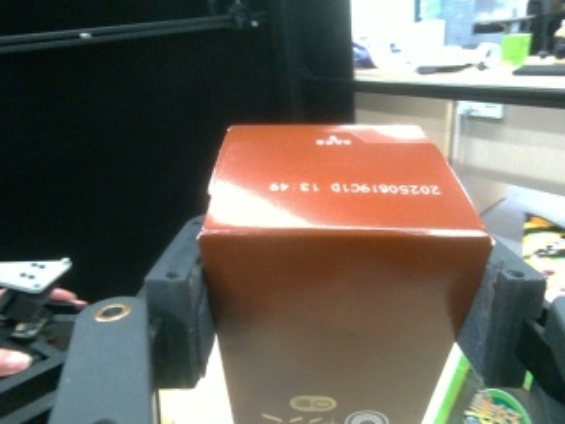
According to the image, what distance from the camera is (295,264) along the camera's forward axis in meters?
0.071

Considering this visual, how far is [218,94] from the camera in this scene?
1.409 m

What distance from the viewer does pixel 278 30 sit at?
4.636ft

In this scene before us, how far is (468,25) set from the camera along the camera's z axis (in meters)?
4.375

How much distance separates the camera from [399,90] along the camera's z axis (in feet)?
4.022

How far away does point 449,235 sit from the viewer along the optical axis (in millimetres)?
67

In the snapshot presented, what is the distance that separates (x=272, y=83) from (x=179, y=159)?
1.593ft

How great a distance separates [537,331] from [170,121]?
1373 mm

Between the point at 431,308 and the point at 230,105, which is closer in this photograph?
the point at 431,308

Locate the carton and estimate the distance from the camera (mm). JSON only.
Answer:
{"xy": [343, 292], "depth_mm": 74}

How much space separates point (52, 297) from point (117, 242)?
962 mm

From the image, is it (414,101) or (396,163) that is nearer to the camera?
(396,163)

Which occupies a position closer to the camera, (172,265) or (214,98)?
(172,265)

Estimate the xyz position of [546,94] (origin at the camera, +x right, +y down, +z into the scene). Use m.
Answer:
(0.648, -0.289, 0.918)

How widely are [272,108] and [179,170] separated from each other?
46.0cm

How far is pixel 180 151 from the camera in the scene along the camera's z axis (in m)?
1.379

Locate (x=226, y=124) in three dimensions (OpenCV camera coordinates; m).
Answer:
(-0.210, -0.332, 1.462)

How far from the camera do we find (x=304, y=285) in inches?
2.89
